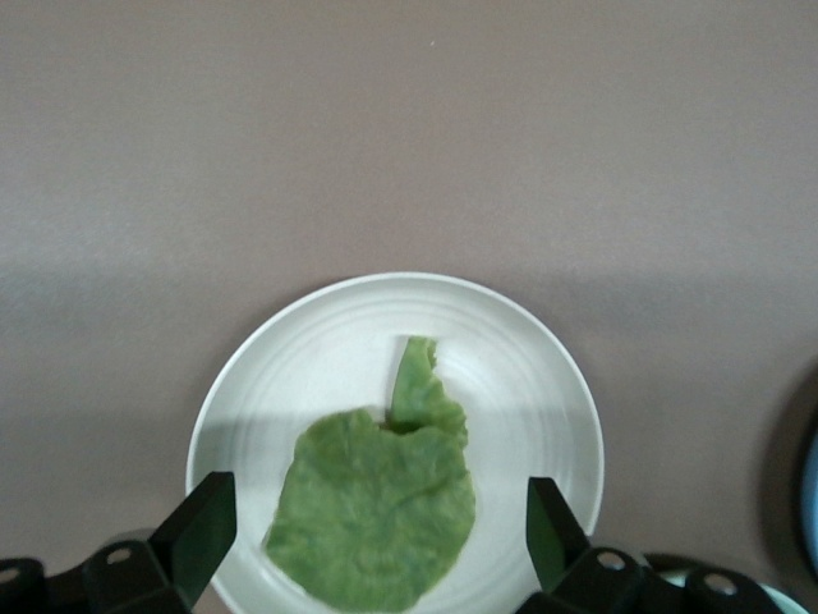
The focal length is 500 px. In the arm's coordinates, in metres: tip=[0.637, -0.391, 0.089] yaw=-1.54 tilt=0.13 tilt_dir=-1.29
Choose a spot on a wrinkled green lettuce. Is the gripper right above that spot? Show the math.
Wrinkled green lettuce: pixel (373, 521)
Where the gripper would land: (371, 433)
Error right in the image ≈ 0.001 m
Error up in the image ≈ -0.045 m
Image right, in the arm's axes = (cos(yaw), sin(yaw)) = (cos(-1.54), sin(-1.54)) = (0.031, -1.000)
Image up, in the arm's axes = (-sin(yaw), cos(yaw)) = (1.000, 0.031)
Move = error right * image right + error up * image up = 0.001 * (0.031, -1.000) + (-0.045) * (1.000, 0.031) = (-0.045, -0.002) m
New position = tip + move = (0.637, -0.391) + (-0.045, -0.002) = (0.592, -0.393) m
Length of the move = sqrt((-0.045)^2 + (-0.002)^2) = 0.045 m
Lined up (within 0.02 m)? 0.045 >= 0.02, so no
